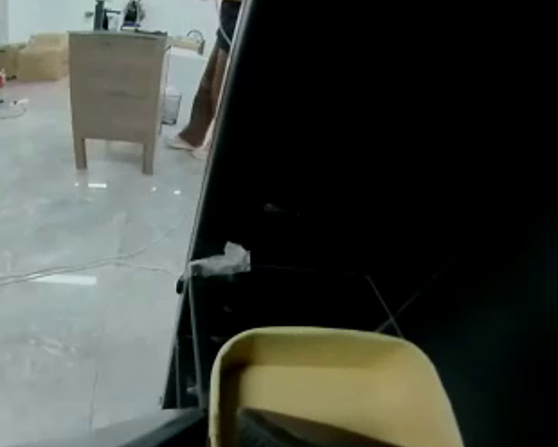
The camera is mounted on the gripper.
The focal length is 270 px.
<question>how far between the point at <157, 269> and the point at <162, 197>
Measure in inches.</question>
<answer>20.2in.</answer>
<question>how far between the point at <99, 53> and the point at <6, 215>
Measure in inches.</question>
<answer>34.0in.</answer>
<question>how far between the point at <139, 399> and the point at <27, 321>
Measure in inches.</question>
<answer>17.6in.</answer>
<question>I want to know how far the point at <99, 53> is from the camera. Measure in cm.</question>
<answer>101.9cm.</answer>
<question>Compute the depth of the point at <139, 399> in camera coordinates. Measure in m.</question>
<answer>0.569m.</answer>
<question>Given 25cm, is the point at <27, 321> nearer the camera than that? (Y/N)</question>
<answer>N.</answer>
